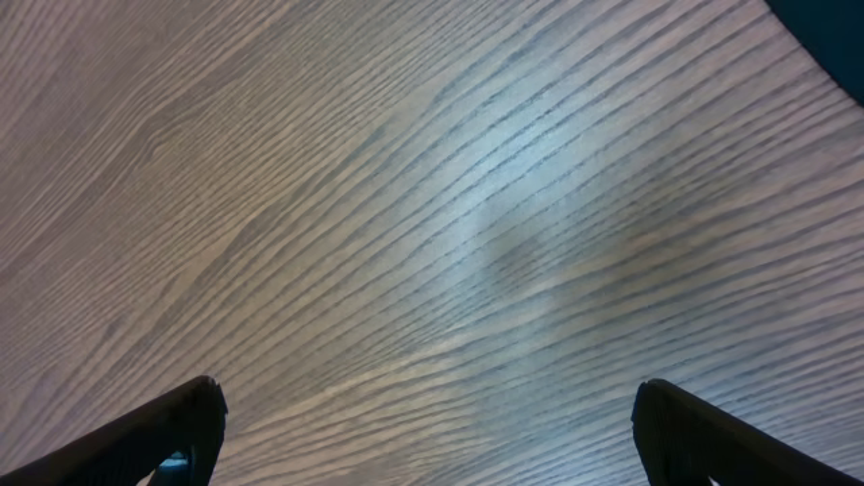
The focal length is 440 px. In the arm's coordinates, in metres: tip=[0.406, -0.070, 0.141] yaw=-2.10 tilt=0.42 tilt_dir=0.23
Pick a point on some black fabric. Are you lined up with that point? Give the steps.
Black fabric: pixel (839, 39)
Where the gripper would land: (510, 271)
Offset right in the image ≈ 0.132 m
Offset up in the image ≈ 0.106 m
Image right, in the arm's axes = (cos(yaw), sin(yaw)) = (cos(-2.10), sin(-2.10)) = (-0.505, -0.863)
Image up, in the arm's axes = (-sin(yaw), cos(yaw)) = (0.863, -0.505)
Move = offset right × image right + offset up × image up = 0.132 × (-0.505, -0.863) + 0.106 × (0.863, -0.505) = (0.025, -0.167) m
New position = tip + move = (0.406, -0.070) + (0.025, -0.167) = (0.431, -0.237) m
Distance to move = √(0.025² + (-0.167)²) = 0.169 m
Lined up (within 0.02 m)? 0.169 ≥ 0.02, so no
